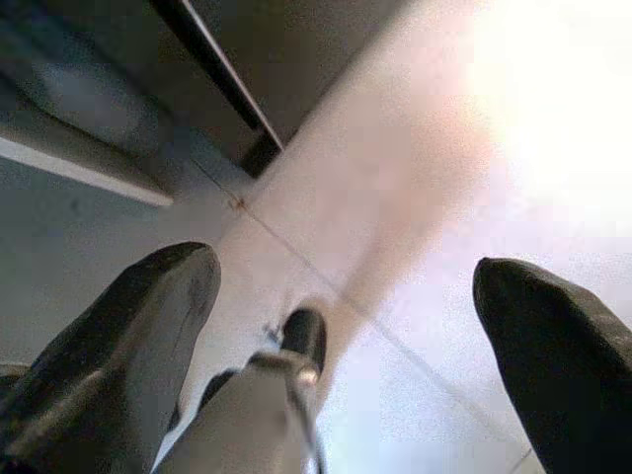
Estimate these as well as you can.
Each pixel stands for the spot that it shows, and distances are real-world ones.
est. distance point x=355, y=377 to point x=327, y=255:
191mm
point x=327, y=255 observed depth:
634mm
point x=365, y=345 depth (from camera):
609mm
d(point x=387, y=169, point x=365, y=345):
276mm
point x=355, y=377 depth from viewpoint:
604mm
